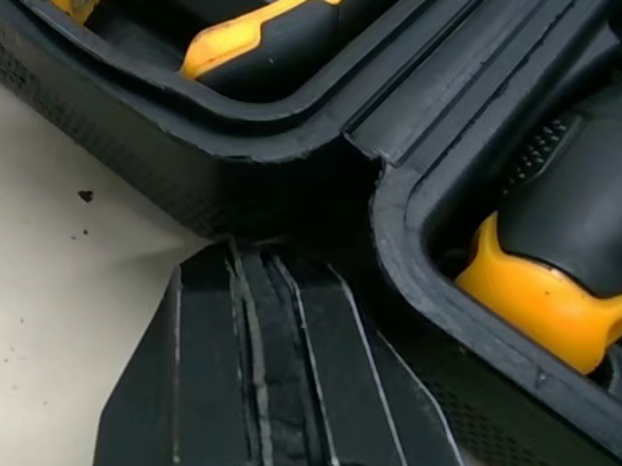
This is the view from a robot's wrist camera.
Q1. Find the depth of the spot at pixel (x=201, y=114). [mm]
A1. 79 millimetres.

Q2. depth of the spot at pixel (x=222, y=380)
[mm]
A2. 60 millimetres.

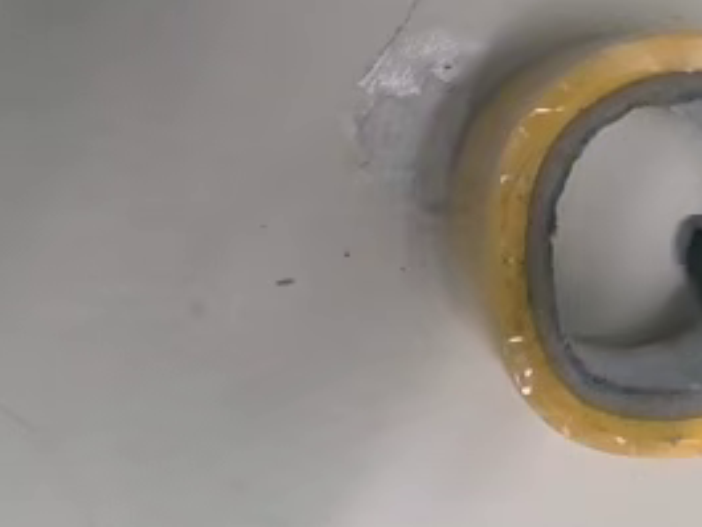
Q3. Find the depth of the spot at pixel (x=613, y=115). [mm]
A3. 115 millimetres.

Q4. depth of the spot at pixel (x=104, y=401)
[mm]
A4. 133 millimetres.

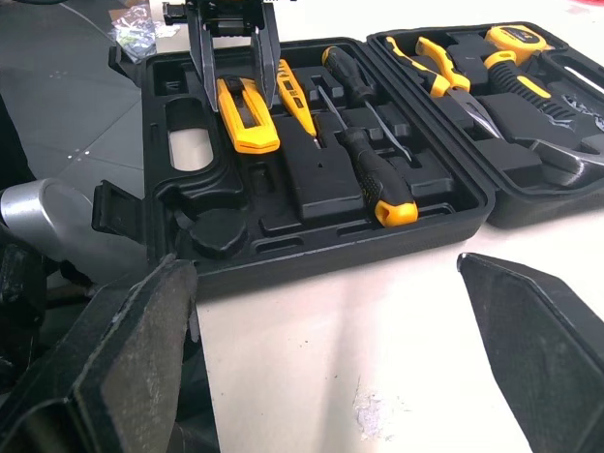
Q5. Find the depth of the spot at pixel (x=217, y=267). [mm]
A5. 176 millimetres.

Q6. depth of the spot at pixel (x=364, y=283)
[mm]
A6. 199 millimetres.

